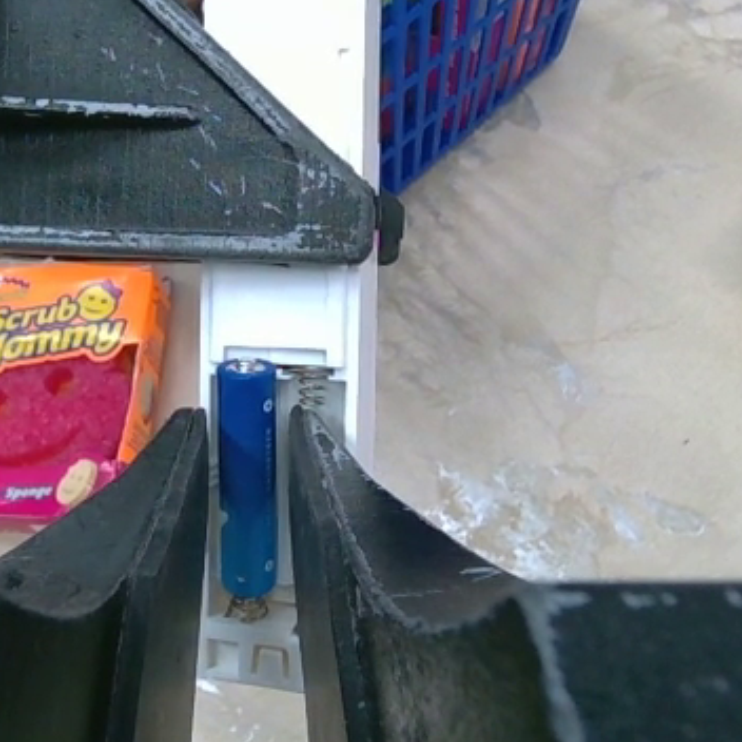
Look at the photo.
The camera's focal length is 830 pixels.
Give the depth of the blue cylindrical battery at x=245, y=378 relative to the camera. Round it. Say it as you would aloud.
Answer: fourteen centimetres
